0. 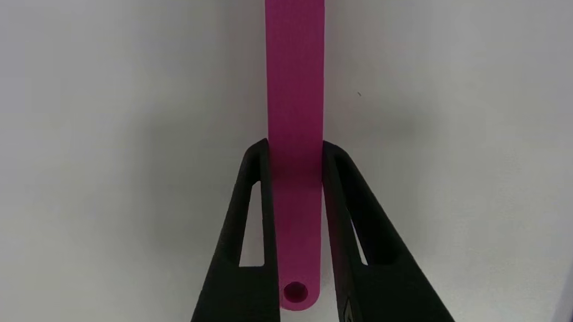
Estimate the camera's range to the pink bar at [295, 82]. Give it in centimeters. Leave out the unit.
10.8

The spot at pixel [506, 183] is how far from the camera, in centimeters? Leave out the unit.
14.0

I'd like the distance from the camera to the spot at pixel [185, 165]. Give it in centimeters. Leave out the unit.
13.5

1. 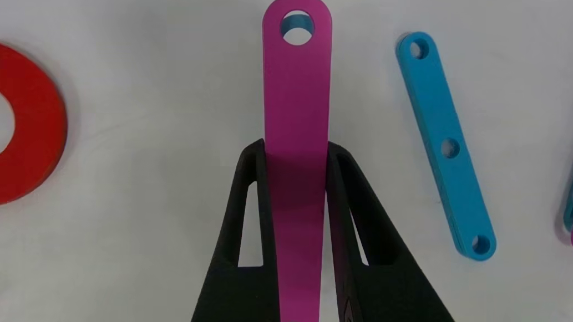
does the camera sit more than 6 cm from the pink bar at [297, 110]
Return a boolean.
true

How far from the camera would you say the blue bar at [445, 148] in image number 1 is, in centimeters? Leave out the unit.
18.3

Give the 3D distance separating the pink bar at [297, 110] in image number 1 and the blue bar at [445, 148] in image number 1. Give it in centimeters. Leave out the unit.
10.6

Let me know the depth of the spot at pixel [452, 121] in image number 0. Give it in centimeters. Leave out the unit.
13.7

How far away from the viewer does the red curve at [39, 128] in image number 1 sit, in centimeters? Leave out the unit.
14.5

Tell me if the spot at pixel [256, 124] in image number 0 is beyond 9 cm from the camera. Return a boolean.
true

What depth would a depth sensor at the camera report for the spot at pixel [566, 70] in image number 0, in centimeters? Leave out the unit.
13.6

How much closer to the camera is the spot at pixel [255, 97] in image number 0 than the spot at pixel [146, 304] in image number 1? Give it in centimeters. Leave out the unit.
2.1

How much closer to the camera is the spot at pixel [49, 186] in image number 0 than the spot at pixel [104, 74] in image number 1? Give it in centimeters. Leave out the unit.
2.0

